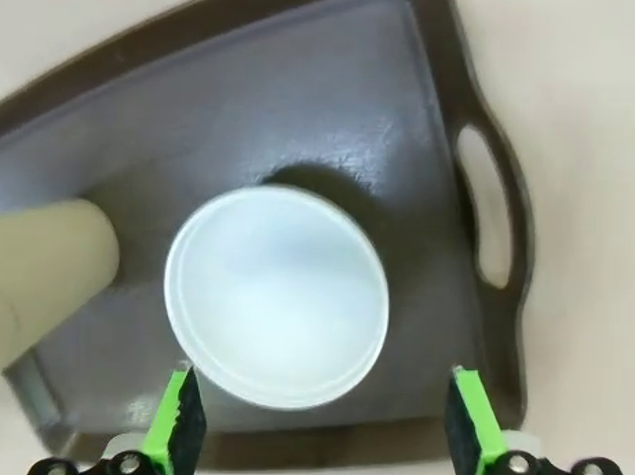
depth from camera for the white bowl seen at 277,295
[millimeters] 286
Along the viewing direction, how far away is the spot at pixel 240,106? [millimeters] 270
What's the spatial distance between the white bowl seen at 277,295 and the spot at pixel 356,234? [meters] 0.076
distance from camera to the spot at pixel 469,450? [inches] 4.4
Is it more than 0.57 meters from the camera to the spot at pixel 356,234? No.
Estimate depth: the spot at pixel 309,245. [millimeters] 278
